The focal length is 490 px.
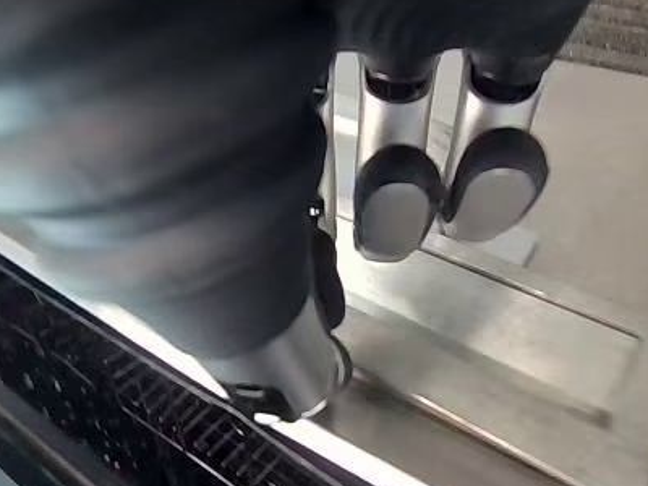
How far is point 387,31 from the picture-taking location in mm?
76

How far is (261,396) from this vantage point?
84 mm

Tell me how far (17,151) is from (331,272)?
2.11 inches

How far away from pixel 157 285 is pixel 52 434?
26.3 centimetres

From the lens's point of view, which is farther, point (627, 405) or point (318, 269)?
point (627, 405)

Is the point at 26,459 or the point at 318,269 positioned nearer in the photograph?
the point at 318,269

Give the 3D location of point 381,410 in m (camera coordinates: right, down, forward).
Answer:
(0.013, 0.038, 0.109)

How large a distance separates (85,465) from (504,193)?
0.25m

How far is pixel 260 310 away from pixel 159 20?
3.8cm

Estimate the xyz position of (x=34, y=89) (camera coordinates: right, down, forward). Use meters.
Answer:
(-0.027, -0.014, 0.047)

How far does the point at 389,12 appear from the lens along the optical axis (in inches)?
2.81

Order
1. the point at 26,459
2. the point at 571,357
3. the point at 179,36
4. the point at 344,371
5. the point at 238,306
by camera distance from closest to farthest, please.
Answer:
1. the point at 179,36
2. the point at 238,306
3. the point at 344,371
4. the point at 571,357
5. the point at 26,459

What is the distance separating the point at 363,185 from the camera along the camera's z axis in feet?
0.38

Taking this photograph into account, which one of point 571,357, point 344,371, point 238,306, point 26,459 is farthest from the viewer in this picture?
point 26,459

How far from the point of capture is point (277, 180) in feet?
0.20

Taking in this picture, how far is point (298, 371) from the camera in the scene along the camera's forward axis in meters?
0.08

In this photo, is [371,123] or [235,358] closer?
[235,358]

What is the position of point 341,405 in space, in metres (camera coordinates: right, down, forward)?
(0.004, 0.037, 0.107)

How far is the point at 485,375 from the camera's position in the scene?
0.12 meters

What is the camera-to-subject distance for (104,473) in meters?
0.25

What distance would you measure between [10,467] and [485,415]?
25.6 cm

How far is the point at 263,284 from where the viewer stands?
68mm
